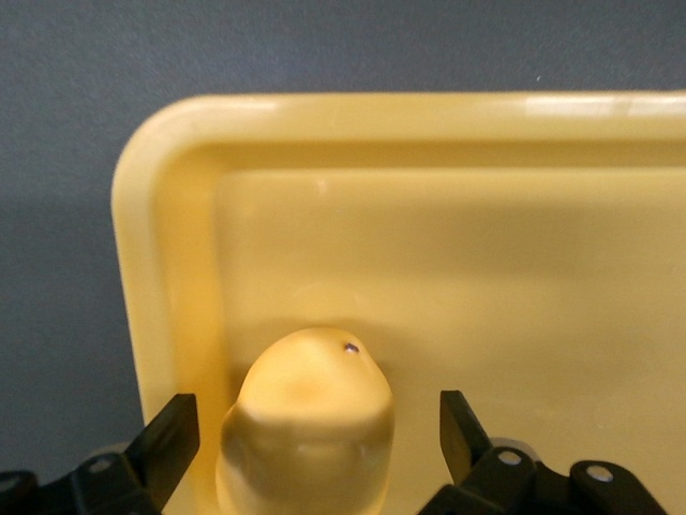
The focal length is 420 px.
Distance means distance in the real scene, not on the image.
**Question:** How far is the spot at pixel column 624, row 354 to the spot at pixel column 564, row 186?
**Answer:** Around 78 mm.

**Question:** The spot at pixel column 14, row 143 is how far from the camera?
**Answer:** Around 159 mm.

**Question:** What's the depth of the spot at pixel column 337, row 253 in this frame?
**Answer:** Around 163 mm.

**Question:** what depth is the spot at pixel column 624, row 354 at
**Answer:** Around 173 mm.

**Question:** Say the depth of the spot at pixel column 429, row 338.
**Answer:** Around 172 mm.

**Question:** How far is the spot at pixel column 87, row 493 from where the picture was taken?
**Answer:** Around 93 mm.

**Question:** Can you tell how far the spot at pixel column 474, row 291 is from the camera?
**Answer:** Around 167 mm.

